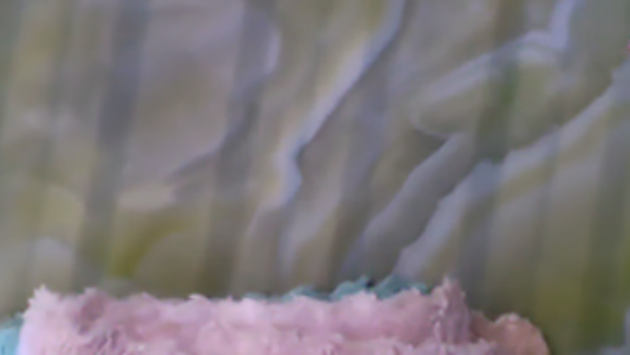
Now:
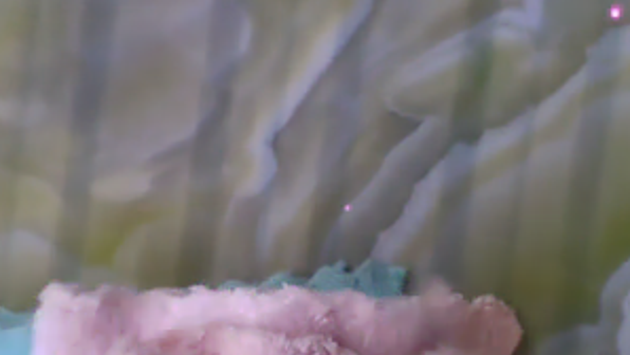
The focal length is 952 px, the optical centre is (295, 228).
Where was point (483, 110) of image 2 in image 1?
[508, 130]
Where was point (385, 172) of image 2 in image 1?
[409, 189]
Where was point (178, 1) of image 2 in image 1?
[208, 16]
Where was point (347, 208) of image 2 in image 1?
[371, 223]
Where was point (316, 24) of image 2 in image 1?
[343, 41]
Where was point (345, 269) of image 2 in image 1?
[368, 284]
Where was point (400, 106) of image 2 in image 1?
[426, 124]
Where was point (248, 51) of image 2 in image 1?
[275, 67]
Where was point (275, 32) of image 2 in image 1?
[303, 49]
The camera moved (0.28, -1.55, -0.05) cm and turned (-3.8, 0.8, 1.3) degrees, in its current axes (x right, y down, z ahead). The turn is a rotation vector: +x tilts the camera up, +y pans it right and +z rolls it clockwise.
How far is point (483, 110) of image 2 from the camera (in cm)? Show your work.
Match in image 1: (508, 130)
Lens distortion: small
With the camera's turn undone = (508, 130) rotated by (3.8, -0.8, -1.3) degrees = (493, 61)
Shift in y = 61 - 110 = -49 px
Pixels from centre = 61 - 228 = -167 px
Depth = (focal length · move down - pixels from centre · move ahead) / shift = (952 · (-1.55) - (-167) · (-0.05)) / (-49) = (-1475.6 - 8.35) / (-49) = -1483.95 / (-49) = 30.3 cm
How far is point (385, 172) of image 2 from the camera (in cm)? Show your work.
Match in image 1: (409, 189)
Lens distortion: small
With the camera's turn undone = (409, 189) rotated by (3.8, -0.8, -1.3) degrees = (394, 123)
Shift in y = 123 - 172 = -49 px
Pixels from centre = 123 - 228 = -105 px
Depth = (focal length · move down - pixels from centre · move ahead) / shift = (952 · (-1.55) - (-105) · (-0.05)) / (-49) = (-1475.6 - 5.25) / (-49) = -1480.85 / (-49) = 30.2 cm
